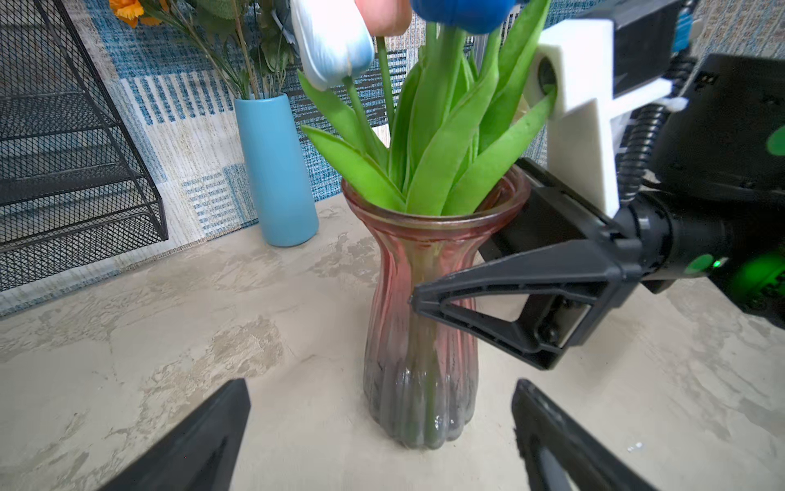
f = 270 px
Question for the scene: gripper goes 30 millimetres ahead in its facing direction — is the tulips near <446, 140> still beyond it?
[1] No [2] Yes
2
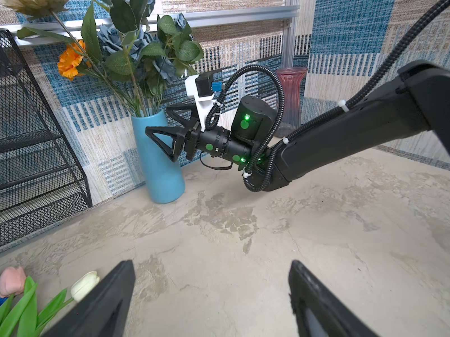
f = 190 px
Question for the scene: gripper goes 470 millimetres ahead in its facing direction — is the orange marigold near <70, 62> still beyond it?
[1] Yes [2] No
2
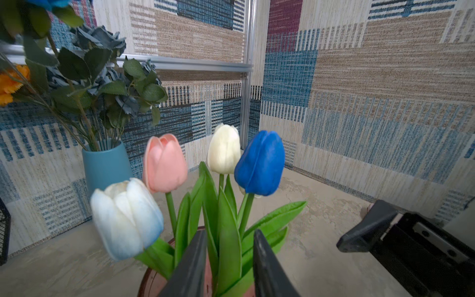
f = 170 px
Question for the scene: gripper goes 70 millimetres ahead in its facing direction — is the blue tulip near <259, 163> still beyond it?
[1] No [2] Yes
1
